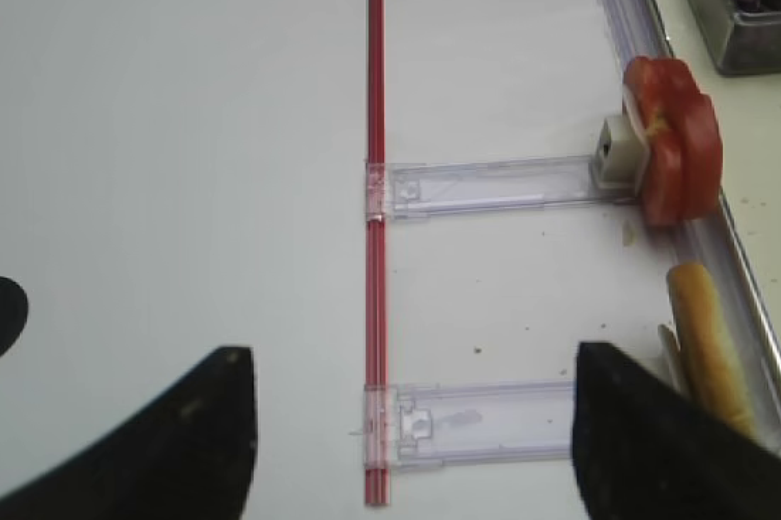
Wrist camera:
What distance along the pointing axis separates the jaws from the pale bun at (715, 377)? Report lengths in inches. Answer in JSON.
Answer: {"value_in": 4.3}
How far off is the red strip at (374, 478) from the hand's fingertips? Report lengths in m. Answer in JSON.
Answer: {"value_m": 0.217}
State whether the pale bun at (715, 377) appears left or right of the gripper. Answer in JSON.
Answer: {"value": "right"}
